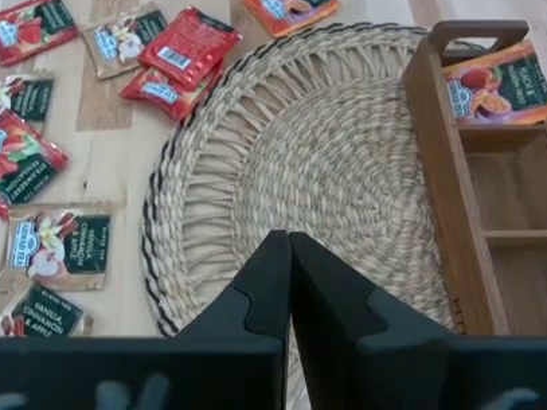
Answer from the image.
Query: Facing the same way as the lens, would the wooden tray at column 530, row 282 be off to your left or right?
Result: right
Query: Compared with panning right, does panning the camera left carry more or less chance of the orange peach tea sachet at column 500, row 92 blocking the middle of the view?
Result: less
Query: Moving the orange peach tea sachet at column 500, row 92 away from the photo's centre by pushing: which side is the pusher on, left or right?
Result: left
